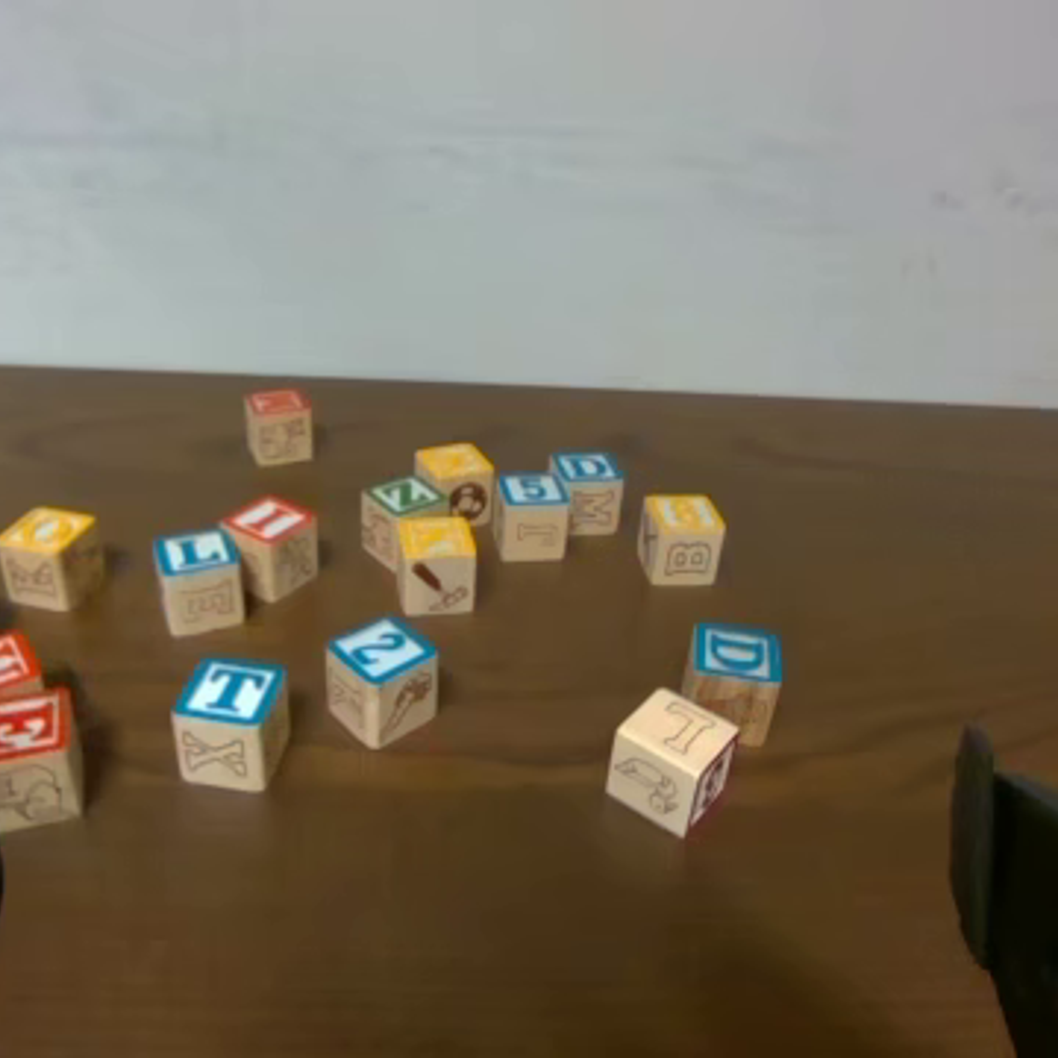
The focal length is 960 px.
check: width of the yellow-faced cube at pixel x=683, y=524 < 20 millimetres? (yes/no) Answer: No
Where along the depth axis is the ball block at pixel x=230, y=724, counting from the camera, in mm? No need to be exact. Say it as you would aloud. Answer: Three hundred three millimetres
